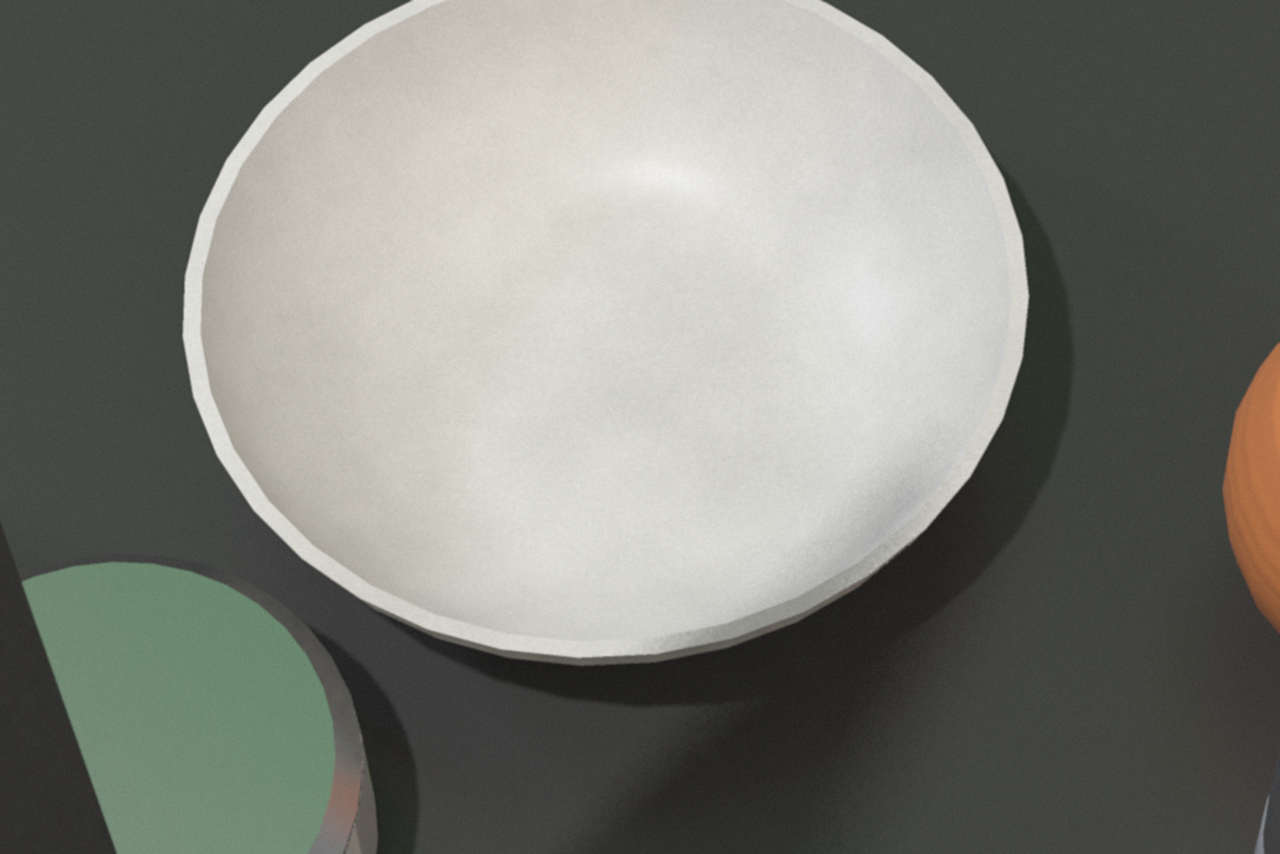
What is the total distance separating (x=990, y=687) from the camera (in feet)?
2.128

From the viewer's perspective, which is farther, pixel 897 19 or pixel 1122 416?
pixel 897 19

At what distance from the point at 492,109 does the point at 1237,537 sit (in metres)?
0.167

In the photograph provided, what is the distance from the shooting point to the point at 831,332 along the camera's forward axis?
0.683 meters

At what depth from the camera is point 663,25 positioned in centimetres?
69.4

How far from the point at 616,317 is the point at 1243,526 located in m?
0.131

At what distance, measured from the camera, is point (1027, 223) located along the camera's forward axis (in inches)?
27.60

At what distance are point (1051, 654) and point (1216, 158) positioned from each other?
11.3cm

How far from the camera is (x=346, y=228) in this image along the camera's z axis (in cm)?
68.7

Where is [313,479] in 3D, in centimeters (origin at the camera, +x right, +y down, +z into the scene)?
(-5.8, 0.9, 65.7)

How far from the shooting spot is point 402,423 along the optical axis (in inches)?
26.65

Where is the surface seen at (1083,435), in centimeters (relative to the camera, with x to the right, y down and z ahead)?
(8.1, 0.2, 67.6)

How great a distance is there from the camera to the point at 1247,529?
2.025ft

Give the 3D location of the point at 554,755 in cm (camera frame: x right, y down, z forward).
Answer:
(-1.5, 5.7, 64.5)

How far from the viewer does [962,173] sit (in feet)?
2.187

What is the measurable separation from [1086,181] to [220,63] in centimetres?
17.0

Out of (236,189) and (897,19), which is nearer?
(236,189)

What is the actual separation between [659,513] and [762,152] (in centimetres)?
7.6

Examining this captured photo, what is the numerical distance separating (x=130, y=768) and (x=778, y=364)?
14.8cm

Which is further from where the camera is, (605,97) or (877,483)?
(605,97)

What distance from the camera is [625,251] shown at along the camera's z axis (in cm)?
69.6
